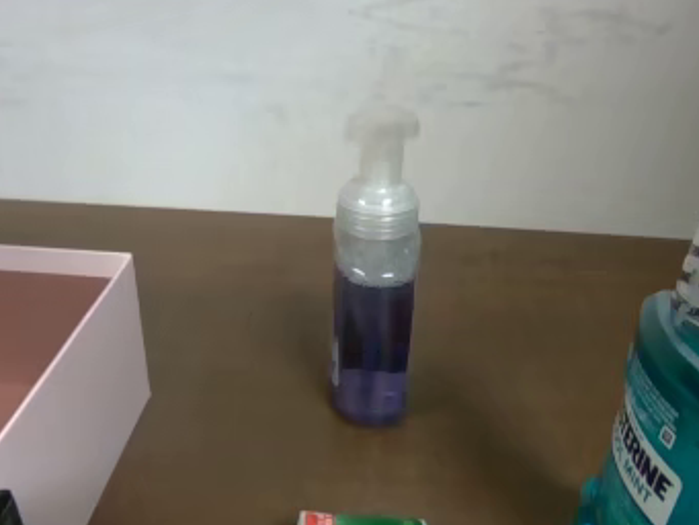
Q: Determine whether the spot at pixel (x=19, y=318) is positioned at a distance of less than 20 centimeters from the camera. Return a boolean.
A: false
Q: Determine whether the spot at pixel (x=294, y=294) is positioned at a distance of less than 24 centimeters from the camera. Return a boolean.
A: false
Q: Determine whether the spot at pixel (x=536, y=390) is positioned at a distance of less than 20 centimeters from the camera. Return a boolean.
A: false
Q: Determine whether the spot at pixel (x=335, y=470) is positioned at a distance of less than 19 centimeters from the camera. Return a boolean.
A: false
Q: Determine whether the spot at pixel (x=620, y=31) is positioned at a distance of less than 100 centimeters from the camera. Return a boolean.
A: true
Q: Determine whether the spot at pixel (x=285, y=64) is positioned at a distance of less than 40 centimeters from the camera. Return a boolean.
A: false
